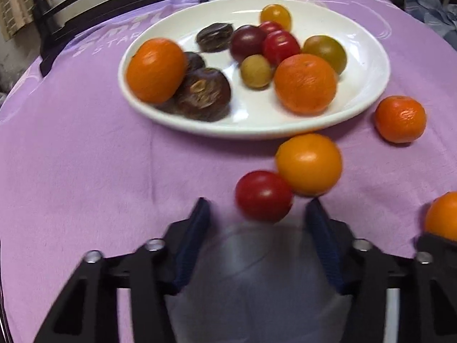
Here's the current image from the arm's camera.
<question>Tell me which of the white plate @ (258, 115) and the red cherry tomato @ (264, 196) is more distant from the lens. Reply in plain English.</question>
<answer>The white plate is deeper.</answer>
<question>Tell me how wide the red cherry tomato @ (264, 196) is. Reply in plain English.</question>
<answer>Maybe 2.9 cm.</answer>
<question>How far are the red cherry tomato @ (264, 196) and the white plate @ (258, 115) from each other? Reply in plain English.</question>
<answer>They're about 7.0 cm apart.</answer>
